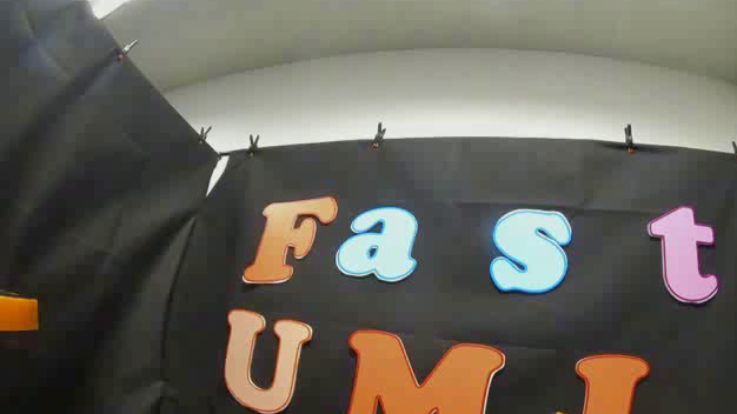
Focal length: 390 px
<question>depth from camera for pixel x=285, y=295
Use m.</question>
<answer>Somewhere near 0.920 m.</answer>
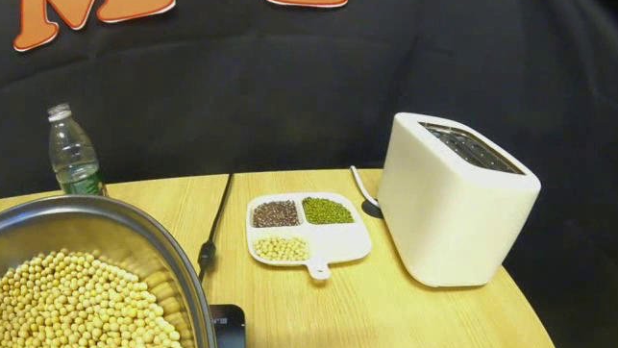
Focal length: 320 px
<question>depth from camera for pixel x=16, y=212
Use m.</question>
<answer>Somewhere near 0.157 m.</answer>
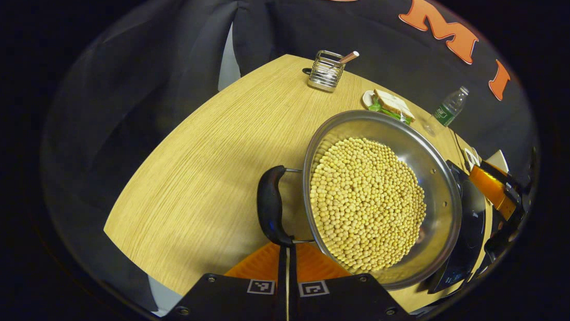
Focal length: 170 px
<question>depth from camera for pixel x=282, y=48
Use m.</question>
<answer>Somewhere near 0.456 m.</answer>
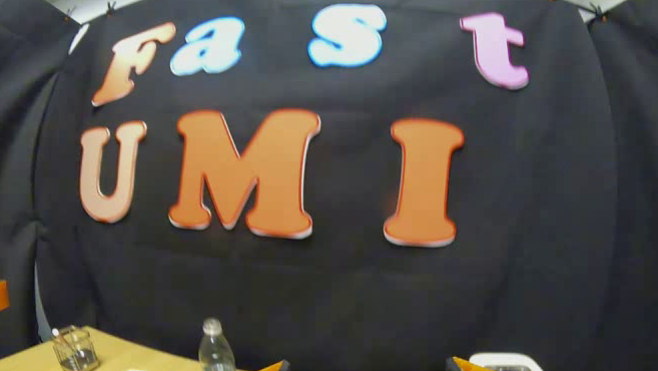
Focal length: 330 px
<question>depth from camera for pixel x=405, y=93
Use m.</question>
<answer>Somewhere near 0.637 m.</answer>
